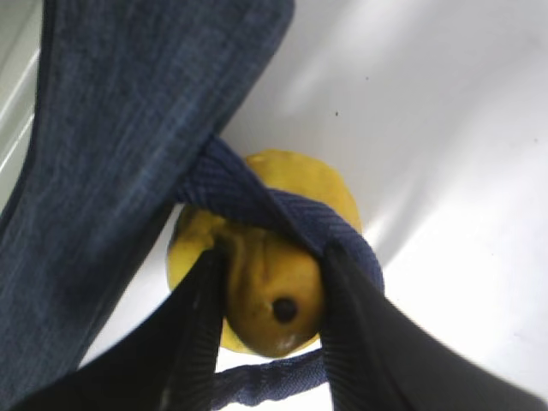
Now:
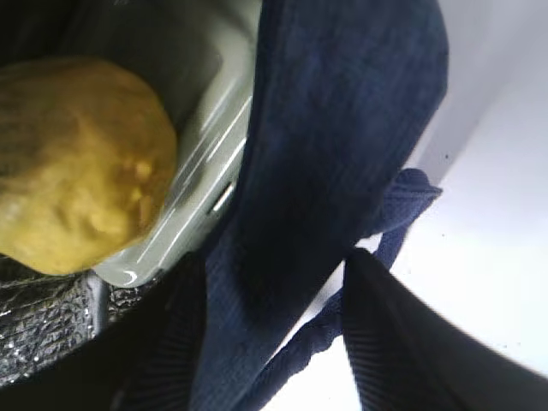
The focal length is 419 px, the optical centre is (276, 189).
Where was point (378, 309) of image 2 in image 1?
on the gripper
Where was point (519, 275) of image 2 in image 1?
[403, 238]
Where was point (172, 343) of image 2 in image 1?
on the gripper
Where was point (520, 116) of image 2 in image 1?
[412, 69]
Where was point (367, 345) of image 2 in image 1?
on the gripper
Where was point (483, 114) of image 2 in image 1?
[375, 65]
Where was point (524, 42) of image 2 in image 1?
out of view
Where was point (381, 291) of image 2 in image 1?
on the gripper
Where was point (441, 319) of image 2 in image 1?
on the gripper
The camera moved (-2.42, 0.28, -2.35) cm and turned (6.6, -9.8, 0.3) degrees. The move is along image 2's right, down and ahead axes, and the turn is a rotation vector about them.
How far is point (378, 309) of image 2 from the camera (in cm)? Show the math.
Same point in image 1: it moves with the camera, so can't triangulate
Depth by eye ≈ 8.7 cm
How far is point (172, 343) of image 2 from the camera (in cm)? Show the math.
Same point in image 1: it moves with the camera, so can't triangulate
Depth by eye ≈ 8.6 cm
